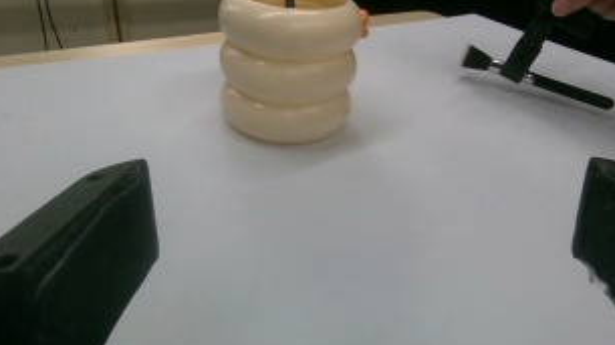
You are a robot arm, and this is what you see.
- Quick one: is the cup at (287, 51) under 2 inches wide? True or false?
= false
